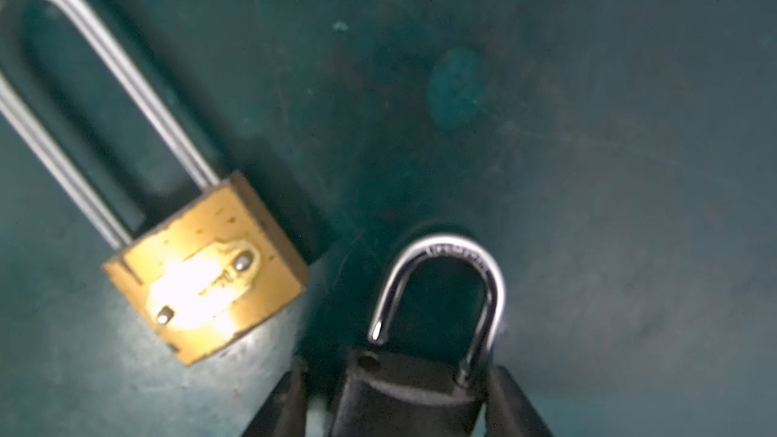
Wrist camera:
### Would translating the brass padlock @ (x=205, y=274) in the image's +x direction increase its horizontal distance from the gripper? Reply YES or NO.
NO.

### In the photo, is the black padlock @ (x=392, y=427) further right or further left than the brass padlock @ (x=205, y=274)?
Right.

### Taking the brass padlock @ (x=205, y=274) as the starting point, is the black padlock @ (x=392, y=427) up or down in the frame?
Down.

